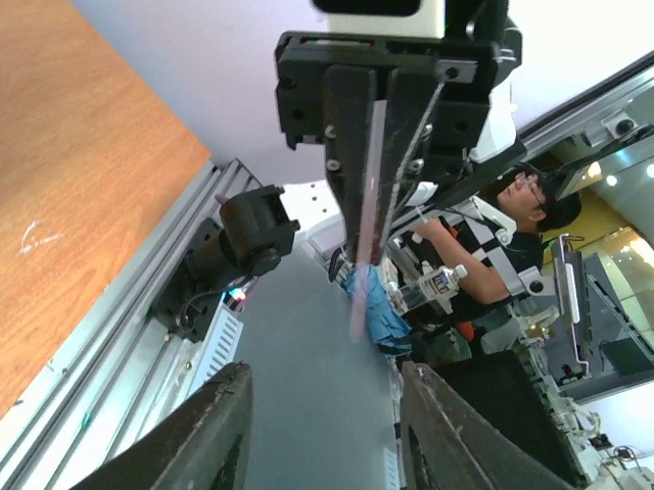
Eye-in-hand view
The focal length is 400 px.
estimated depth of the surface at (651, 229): 347cm
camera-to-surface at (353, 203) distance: 15cm
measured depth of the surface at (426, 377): 8cm
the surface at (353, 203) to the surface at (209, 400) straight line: 9cm
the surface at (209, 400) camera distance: 7cm
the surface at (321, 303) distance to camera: 75cm
